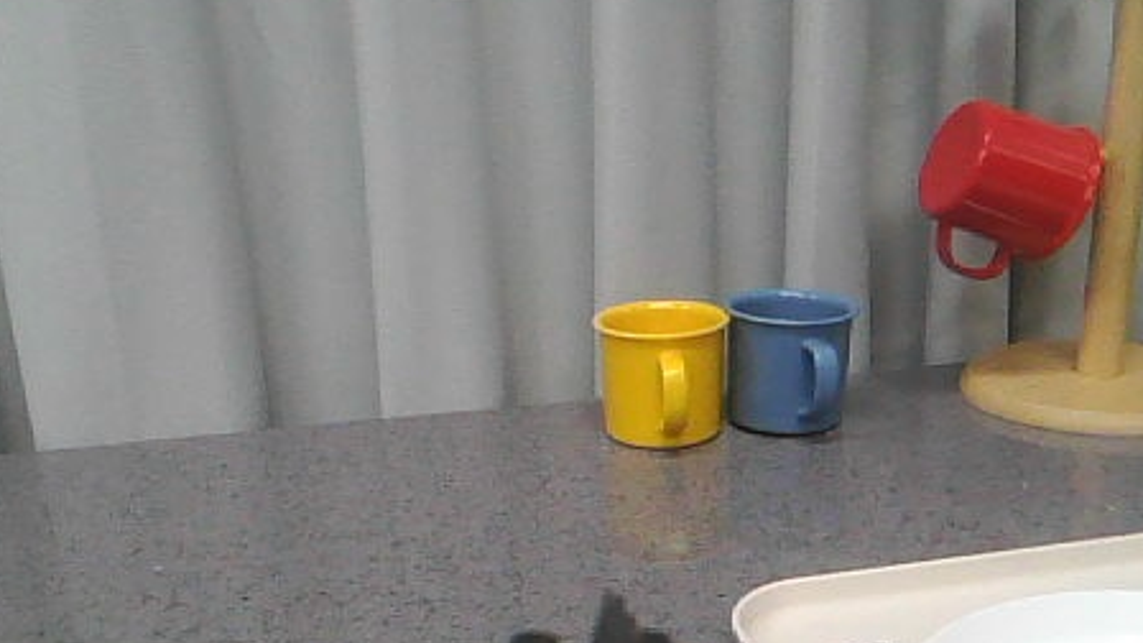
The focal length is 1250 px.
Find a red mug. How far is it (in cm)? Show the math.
Pixel: (1011, 174)
Edges: (921, 172), (1083, 218)
Apparent size = sqrt((1083 - 921)**2 + (218 - 172)**2) = 168 px
True size ~ 9.2 cm
Depth = focal length * true size / apparent size = 1250 * 9.2 / 168 = 68.5 cm
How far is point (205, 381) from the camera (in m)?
0.736
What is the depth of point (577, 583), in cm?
54.6
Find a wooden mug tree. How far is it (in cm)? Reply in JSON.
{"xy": [1108, 384], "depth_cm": 73.1}
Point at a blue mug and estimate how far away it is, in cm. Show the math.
Pixel: (789, 332)
Edges: (730, 361), (848, 361)
Apparent size = 848 - 730 = 118 px
True size ~ 6.5 cm
Depth = focal length * true size / apparent size = 1250 * 6.5 / 118 = 68.9 cm
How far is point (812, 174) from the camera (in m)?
0.755
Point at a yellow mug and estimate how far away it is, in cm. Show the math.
Pixel: (659, 345)
Edges: (603, 375), (723, 375)
Apparent size = 723 - 603 = 120 px
True size ~ 6.7 cm
Depth = focal length * true size / apparent size = 1250 * 6.7 / 120 = 69.8 cm
